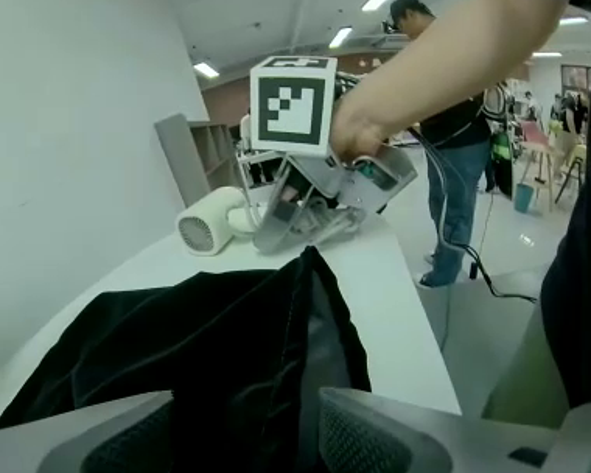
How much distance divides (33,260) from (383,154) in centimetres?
55.7

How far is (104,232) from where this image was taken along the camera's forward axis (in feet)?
1.567

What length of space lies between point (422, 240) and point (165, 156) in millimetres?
2006

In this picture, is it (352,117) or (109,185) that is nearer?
(352,117)

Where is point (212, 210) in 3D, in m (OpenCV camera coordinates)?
(-0.108, -0.036, 0.300)

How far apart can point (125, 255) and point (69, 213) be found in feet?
0.647

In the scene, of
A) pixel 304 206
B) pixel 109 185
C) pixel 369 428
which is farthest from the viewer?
pixel 109 185

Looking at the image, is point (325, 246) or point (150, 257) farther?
point (150, 257)

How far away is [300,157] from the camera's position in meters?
0.199

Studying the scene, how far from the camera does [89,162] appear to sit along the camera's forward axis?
45.9 cm

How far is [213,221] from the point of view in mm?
295

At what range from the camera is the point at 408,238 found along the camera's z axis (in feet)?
6.785

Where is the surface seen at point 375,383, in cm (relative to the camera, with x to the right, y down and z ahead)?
(5.2, 8.6, 12.5)

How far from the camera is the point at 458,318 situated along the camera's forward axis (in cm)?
117.0

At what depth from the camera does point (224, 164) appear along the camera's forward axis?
1436mm

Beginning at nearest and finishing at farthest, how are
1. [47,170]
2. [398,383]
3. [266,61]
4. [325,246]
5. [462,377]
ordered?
[398,383] < [266,61] < [325,246] < [47,170] < [462,377]

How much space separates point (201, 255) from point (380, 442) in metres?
0.318

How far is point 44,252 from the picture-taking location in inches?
11.57

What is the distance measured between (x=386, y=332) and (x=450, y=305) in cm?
143.1

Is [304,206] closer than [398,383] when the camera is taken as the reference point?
No

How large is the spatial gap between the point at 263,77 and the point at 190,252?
253 mm

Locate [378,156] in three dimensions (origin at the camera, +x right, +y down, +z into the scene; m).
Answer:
(0.078, -0.075, 0.220)

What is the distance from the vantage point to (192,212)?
29.0 cm
